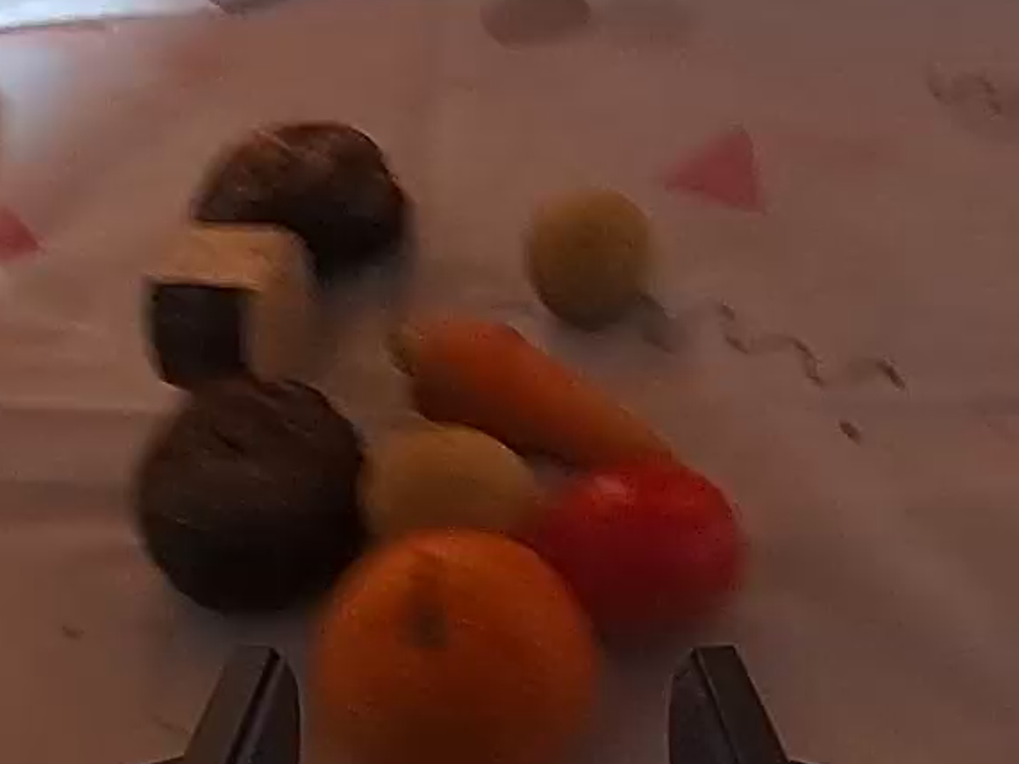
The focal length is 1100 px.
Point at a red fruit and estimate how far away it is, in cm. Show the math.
Position in the image: (648, 539)
Edge pixels: (590, 473), (702, 612)
Span in pixels = √((702 - 590)² + (612 - 473)²) = 179 px
Real span ≈ 2.8 cm
Distance = focal length · real span / span in pixels = 1100 · 2.8 / 179 = 17.2 cm
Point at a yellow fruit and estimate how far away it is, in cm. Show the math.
Position in the image: (439, 475)
Edge pixels: (362, 486), (534, 476)
Span in pixels = √((534 - 362)² + (486 - 476)²) = 172 px
Real span ≈ 2.8 cm
Distance = focal length · real span / span in pixels = 1100 · 2.8 / 172 = 17.9 cm
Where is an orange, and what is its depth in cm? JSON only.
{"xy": [450, 645], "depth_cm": 14.1}
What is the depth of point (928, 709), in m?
0.154
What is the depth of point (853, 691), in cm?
15.9
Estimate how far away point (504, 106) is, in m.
0.278
